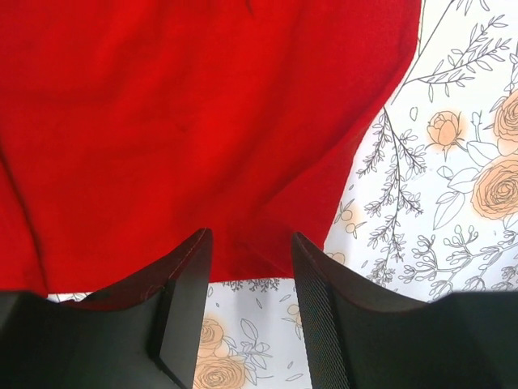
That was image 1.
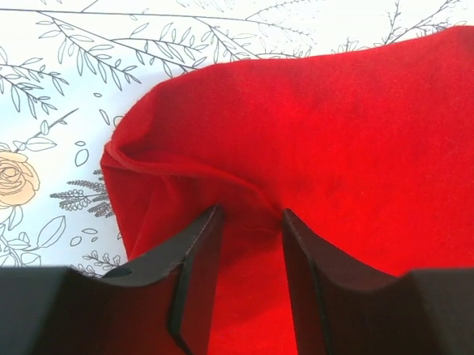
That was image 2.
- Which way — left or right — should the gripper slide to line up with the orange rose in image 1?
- right
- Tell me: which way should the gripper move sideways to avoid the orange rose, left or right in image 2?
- right
